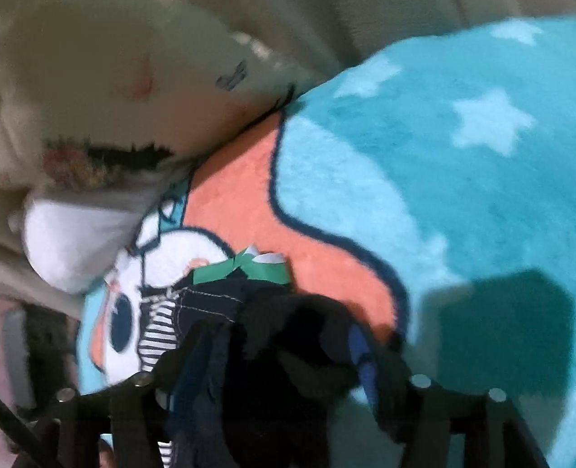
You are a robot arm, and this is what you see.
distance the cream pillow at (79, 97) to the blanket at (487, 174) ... 278 mm
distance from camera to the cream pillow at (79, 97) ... 150 mm
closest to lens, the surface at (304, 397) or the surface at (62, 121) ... the surface at (304, 397)
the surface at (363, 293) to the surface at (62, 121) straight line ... 261 mm
